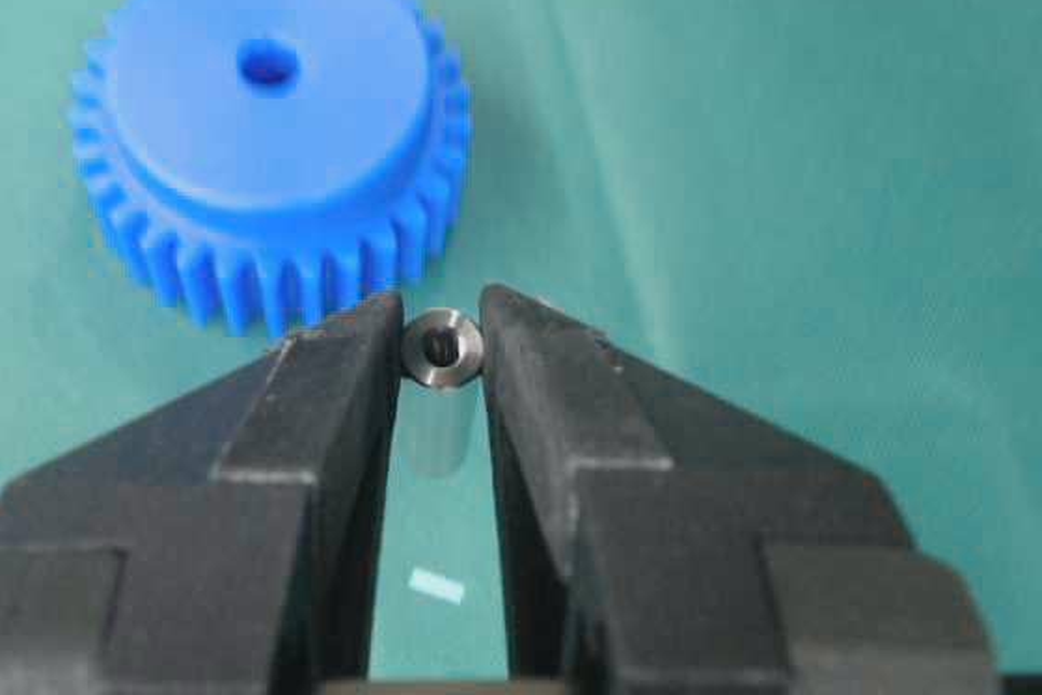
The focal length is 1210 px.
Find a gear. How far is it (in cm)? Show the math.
Pixel: (269, 116)
Edge pixels: (94, 205), (454, 52)
Apparent span = √((454 - 94)² + (205 - 52)²) = 391 px
True span ≈ 7.8 cm
Distance from the camera = focal length · true span / apparent span = 1210 · 7.8 / 391 = 24.1 cm
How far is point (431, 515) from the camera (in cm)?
26.0
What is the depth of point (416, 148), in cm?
22.8
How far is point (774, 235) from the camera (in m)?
0.292
